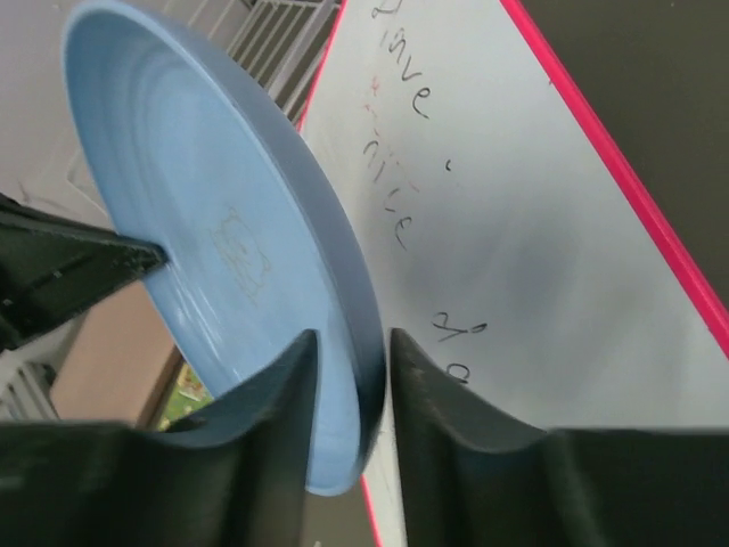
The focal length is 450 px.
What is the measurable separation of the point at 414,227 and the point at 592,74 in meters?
0.253

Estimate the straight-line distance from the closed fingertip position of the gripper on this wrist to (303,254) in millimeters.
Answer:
33

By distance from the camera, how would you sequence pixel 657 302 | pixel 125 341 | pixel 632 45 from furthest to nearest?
pixel 125 341
pixel 632 45
pixel 657 302

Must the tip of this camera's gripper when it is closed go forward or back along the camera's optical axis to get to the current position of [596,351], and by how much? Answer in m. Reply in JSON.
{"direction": "forward", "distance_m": 0.026}

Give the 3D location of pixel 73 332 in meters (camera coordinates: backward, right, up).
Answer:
(-0.707, -0.466, -0.088)

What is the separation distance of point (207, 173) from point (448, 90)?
0.144 m

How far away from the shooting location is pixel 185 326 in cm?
26.0

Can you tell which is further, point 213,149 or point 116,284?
point 116,284

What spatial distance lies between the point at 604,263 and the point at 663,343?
35 millimetres

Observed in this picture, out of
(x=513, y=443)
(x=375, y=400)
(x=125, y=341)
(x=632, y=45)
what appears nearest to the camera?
(x=513, y=443)

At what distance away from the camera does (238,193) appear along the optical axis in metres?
0.178

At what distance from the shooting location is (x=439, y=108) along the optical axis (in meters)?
0.260

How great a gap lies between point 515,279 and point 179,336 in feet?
0.623

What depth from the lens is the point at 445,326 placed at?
26.1 centimetres

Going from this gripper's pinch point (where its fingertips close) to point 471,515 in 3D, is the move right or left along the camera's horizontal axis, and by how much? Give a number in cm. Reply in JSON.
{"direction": "right", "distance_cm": 1.7}

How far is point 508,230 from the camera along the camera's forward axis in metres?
0.215

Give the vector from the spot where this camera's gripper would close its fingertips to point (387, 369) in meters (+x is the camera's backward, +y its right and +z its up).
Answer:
(0.011, 0.011, -0.008)

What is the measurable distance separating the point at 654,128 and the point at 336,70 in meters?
0.268

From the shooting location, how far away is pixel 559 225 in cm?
18.8

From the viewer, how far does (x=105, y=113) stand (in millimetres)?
195

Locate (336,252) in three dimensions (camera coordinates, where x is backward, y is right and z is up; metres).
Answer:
(-0.110, -0.007, 0.006)

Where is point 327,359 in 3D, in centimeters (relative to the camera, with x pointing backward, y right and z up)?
(-16.3, -1.3, -3.0)

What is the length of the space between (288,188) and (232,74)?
0.035 m

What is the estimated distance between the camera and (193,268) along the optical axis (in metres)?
0.246

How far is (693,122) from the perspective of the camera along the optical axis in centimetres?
34.4

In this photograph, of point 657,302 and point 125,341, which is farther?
point 125,341

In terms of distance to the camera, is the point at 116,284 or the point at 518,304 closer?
the point at 518,304
